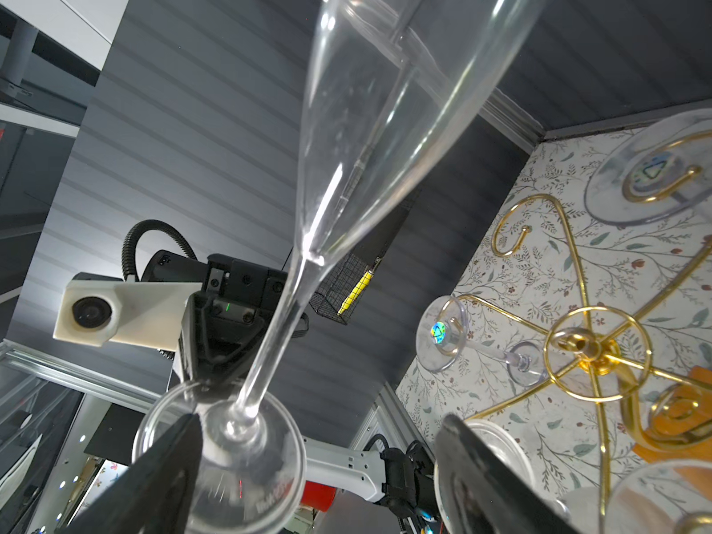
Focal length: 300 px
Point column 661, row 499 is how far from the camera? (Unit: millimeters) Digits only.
140
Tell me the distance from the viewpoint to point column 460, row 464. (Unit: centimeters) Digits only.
8.4
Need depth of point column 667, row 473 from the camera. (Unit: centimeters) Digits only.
14.1
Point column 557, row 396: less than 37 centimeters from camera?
No
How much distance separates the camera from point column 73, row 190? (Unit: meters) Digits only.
0.562
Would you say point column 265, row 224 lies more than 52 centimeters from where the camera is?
Yes
